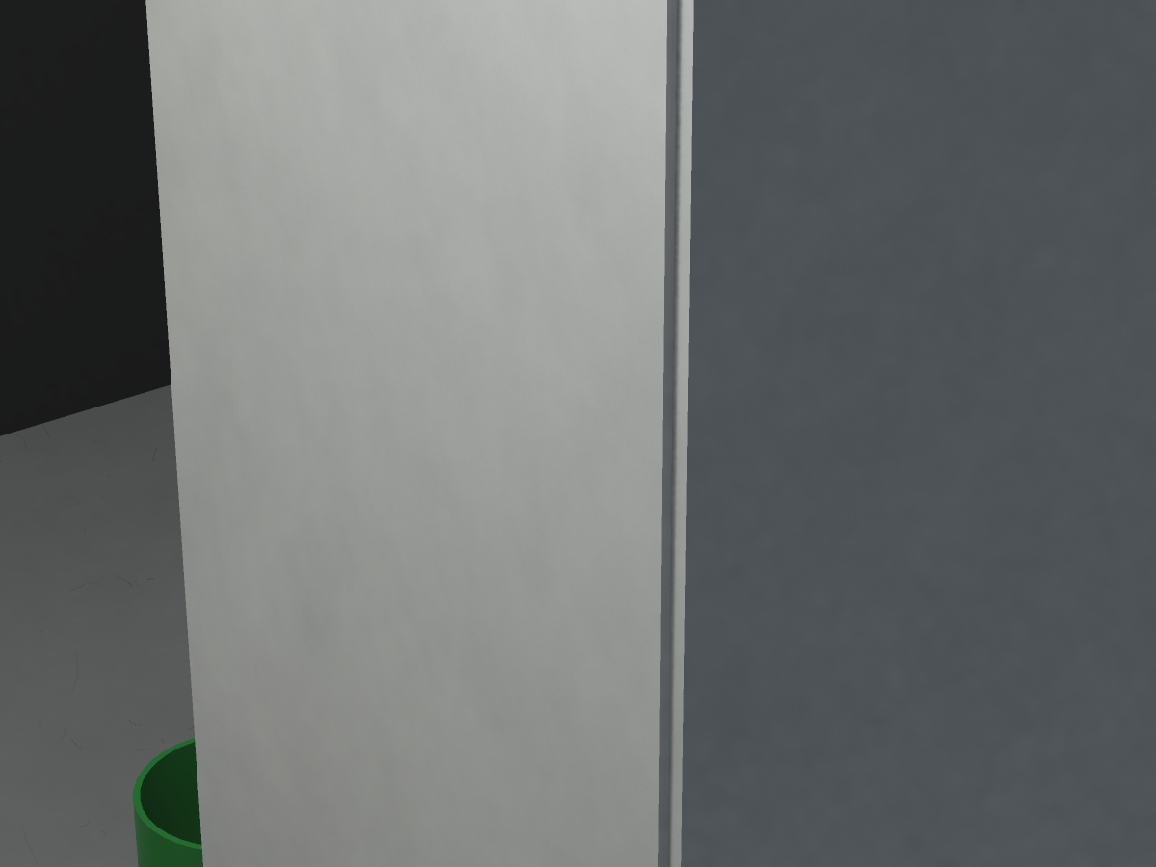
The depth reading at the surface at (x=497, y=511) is 118.2 cm.
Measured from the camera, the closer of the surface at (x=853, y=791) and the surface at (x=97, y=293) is the surface at (x=853, y=791).
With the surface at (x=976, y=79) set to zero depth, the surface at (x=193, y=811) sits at 60.0 cm.
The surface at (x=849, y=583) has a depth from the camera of 113.0 cm.
